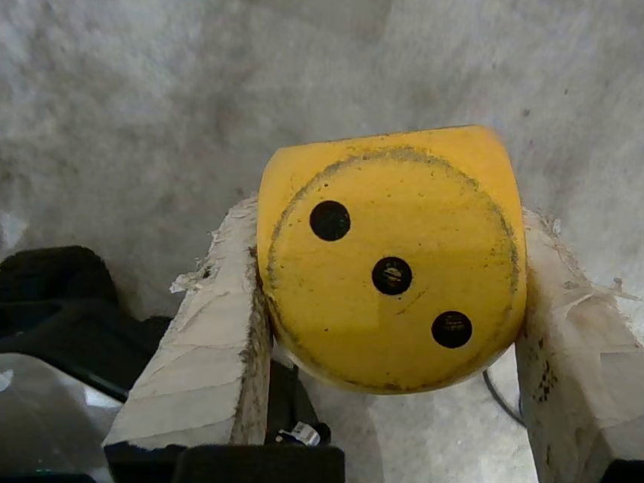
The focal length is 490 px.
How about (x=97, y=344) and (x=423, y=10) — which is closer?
(x=97, y=344)

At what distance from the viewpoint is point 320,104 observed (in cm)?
47.2

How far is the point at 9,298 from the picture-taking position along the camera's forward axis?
43.5 cm

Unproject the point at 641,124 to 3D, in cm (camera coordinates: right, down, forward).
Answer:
(30.7, -11.3, 44.9)

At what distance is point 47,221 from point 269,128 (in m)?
0.266

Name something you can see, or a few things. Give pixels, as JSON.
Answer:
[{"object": "yellow die", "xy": [391, 259]}]

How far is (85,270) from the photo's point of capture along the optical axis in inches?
19.76

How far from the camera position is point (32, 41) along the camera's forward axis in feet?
1.572

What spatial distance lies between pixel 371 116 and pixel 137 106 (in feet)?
0.762

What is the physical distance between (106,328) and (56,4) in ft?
1.062

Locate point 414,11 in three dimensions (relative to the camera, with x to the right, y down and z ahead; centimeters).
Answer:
(8.4, -21.0, 43.8)

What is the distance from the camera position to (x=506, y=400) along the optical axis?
1.820 ft

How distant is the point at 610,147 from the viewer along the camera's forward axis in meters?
0.458

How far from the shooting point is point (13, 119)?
50.5 cm

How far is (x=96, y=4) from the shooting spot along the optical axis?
46.3 centimetres

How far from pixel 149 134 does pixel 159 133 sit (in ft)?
0.037

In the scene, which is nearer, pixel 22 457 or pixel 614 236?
pixel 22 457
